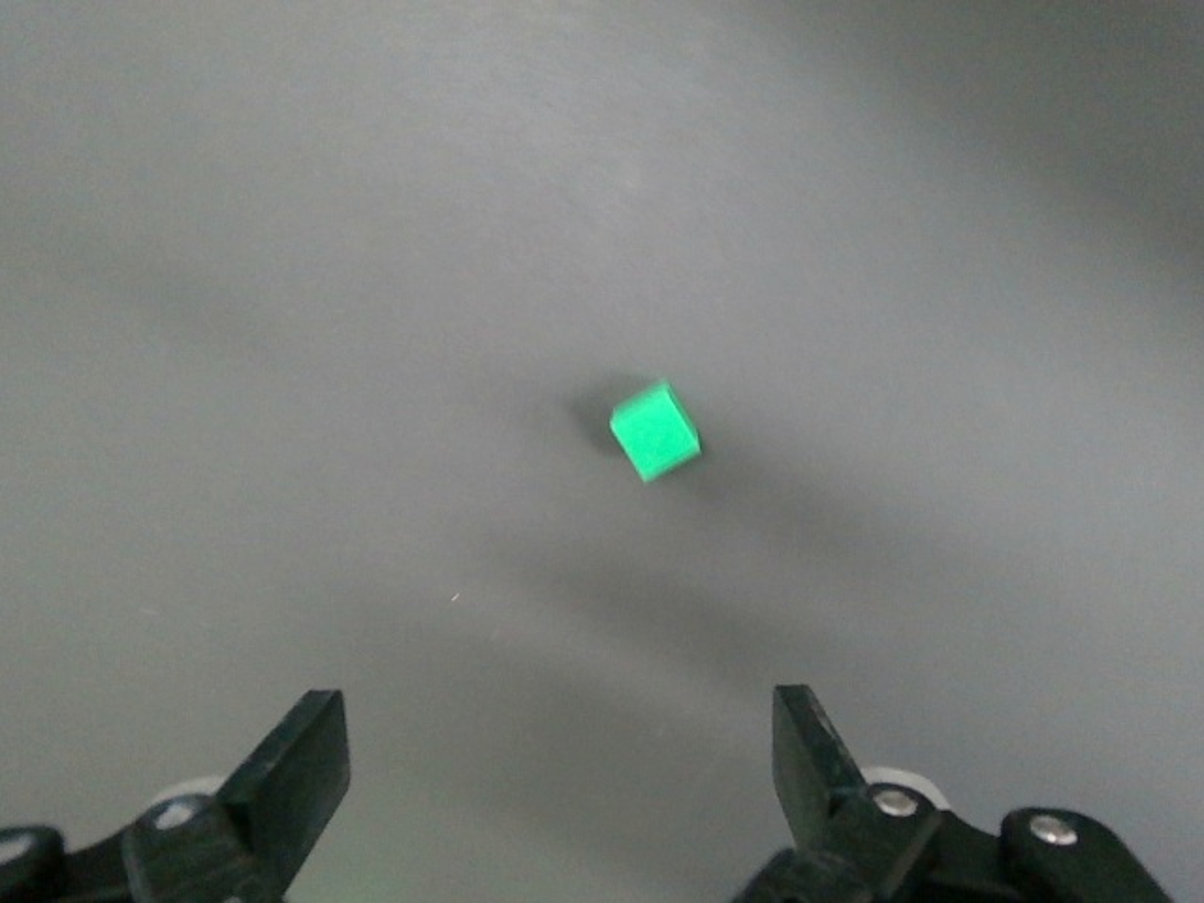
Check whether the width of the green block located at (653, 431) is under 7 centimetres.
yes
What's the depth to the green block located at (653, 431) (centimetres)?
39.7 centimetres or so.
